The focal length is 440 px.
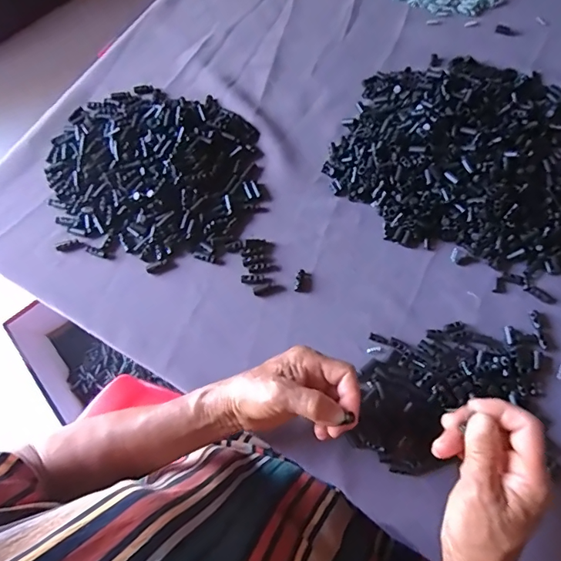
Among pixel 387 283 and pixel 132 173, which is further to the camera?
pixel 132 173

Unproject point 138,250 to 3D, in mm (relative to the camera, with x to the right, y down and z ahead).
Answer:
(-159, -34, 502)

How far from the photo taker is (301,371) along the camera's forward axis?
35.6 cm

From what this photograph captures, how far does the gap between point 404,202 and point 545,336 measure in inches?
7.71

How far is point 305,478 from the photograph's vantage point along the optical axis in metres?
0.454

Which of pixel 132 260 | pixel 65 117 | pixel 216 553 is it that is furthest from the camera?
pixel 65 117

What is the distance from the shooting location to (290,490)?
439mm

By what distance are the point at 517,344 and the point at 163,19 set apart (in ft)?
2.063

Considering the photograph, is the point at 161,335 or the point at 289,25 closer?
the point at 161,335

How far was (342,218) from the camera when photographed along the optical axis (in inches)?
19.44

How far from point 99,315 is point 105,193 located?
0.142 metres

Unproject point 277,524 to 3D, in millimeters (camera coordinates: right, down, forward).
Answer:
(-3, 209, 376)

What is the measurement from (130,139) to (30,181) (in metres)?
0.137

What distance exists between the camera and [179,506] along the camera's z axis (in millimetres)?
290

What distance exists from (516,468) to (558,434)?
0.474 ft

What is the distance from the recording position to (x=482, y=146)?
47.2 cm

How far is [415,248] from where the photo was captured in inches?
18.47

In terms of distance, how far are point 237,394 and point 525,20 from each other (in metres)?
0.617

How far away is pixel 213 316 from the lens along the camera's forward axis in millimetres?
469

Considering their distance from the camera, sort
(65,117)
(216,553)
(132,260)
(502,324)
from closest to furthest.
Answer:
1. (216,553)
2. (502,324)
3. (132,260)
4. (65,117)

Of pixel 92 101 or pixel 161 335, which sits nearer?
pixel 161 335

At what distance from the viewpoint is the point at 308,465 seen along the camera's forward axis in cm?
40.0

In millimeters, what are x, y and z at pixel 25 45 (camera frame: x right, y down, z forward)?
(-864, -796, 1537)
